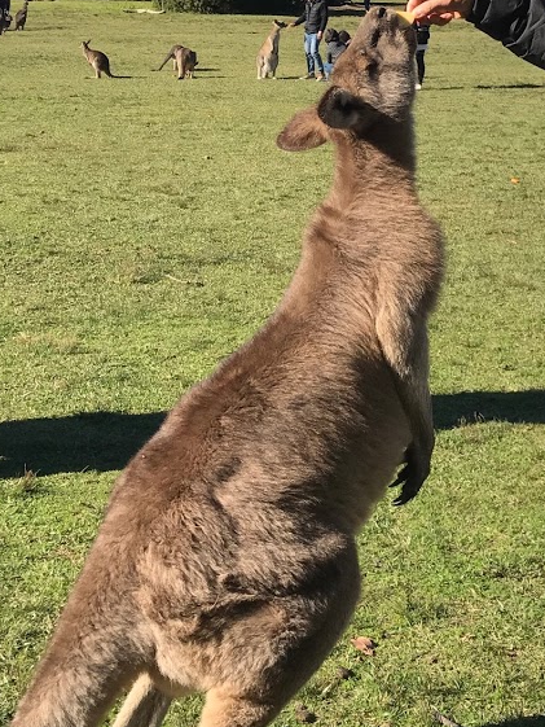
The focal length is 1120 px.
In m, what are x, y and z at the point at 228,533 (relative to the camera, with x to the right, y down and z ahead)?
(-0.10, 0.39, 2.72)

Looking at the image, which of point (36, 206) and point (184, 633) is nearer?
point (184, 633)

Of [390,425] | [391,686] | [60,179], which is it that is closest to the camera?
[390,425]

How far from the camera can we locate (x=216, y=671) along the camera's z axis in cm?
270

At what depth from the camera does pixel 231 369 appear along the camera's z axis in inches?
120

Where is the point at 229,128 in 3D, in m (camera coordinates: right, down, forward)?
(-0.65, -3.56, 16.75)

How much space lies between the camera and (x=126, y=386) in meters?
6.54

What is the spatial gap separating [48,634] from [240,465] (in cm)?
155

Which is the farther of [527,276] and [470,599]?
[527,276]

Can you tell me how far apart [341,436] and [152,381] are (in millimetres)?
3718

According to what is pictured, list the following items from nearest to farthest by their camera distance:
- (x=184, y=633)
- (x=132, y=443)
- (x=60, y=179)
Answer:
(x=184, y=633) < (x=132, y=443) < (x=60, y=179)

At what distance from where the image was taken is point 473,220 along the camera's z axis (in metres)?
10.9

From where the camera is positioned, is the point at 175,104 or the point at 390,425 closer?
the point at 390,425

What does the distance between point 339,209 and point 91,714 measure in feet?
5.37

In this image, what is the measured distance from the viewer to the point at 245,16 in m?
40.4

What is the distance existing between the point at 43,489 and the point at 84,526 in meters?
0.47

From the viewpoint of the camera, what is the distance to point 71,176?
507 inches

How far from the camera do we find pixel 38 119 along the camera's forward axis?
17188 millimetres

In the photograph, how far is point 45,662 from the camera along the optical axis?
2.69m

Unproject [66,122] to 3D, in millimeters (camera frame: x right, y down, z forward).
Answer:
(-3154, -3706, 17051)

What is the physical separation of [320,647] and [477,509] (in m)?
2.39

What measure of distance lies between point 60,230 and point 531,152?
7.46 metres

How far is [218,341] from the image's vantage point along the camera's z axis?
23.8 ft
